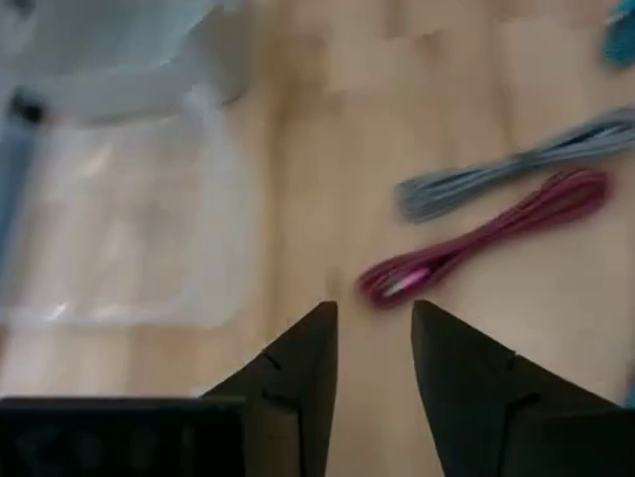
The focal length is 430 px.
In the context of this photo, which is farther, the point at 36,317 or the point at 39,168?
the point at 39,168

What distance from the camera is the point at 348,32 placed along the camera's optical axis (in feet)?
1.150

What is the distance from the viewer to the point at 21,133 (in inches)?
15.31

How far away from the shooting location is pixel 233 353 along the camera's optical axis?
27.8 cm

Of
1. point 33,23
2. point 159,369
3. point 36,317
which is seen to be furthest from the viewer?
point 33,23

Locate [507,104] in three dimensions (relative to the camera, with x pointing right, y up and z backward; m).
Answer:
(0.132, 0.093, -0.293)

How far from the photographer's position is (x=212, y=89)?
1.086 ft

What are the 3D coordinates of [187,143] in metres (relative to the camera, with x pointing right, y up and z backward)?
(-0.104, 0.076, -0.348)

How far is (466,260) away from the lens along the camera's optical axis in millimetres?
261

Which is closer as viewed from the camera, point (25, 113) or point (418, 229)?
point (418, 229)

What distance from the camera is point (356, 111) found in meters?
0.321

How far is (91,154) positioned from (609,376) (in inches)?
15.94

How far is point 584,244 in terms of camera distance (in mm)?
249

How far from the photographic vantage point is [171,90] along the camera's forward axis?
328 mm

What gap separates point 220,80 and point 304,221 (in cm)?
12.9

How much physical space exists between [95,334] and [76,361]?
2.2 centimetres

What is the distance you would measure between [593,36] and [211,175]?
0.968 feet

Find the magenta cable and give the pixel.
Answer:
(488, 239)
